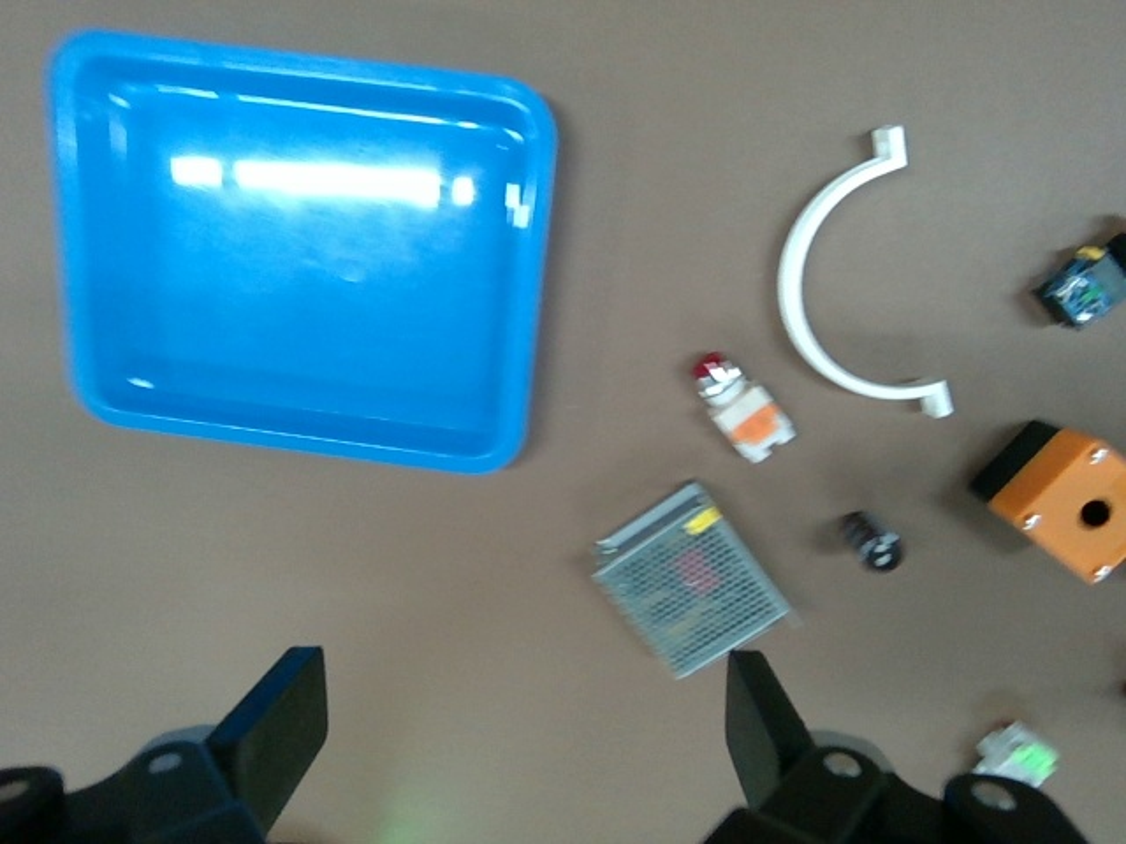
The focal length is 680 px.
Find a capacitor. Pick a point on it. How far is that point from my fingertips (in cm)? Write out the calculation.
Where the fingertips would meet: pixel (525, 687), depth ≈ 16.4 cm
Capacitor: pixel (870, 542), depth ≈ 47.1 cm
Ahead = object depth − fingertip depth = 47.1 − 16.4 = 30.7 cm
Right of the fingertips ≈ 22.0 cm
Down from the fingertips ≈ 1.6 cm
Straight-line distance = √(ahead² + right² + down²) = √(30.7² + 22.0² + 1.6²) = 37.8 cm
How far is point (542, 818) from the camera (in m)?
0.606
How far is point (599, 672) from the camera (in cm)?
56.4
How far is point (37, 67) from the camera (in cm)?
46.1
